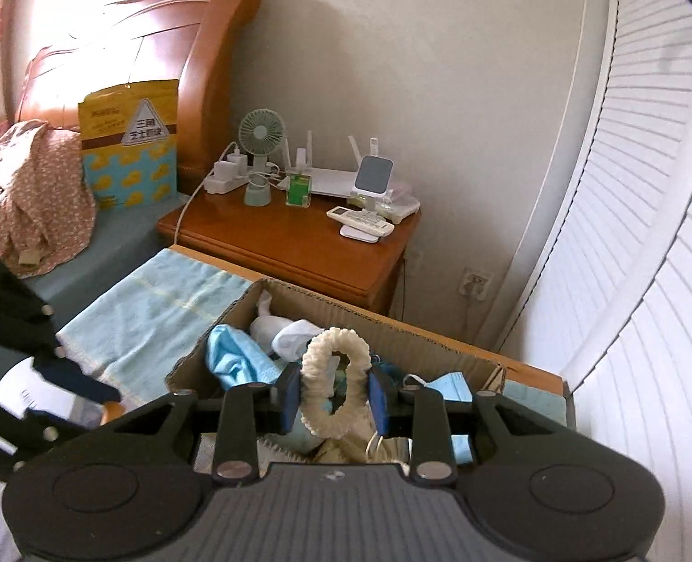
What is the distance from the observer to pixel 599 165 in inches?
18.87

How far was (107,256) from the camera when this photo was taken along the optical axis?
1.803 ft

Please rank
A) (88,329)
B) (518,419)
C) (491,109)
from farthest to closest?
(491,109)
(88,329)
(518,419)

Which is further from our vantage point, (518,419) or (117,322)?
(117,322)

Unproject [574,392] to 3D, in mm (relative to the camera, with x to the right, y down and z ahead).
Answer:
(279, 131, 326)

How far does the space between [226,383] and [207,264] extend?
0.814 feet

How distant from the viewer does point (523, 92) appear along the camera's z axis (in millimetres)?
599

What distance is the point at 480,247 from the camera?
83.8 centimetres

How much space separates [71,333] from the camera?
292mm

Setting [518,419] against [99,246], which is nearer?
[518,419]

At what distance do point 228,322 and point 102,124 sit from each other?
2.172ft

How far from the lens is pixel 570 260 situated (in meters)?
0.55

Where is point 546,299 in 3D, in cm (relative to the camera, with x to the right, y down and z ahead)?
(43.3, 3.6, 63.6)

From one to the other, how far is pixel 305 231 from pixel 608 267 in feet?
1.75

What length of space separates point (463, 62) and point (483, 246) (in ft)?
1.54

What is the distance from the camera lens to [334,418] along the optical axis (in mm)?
141

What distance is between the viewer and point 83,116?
51.8 centimetres
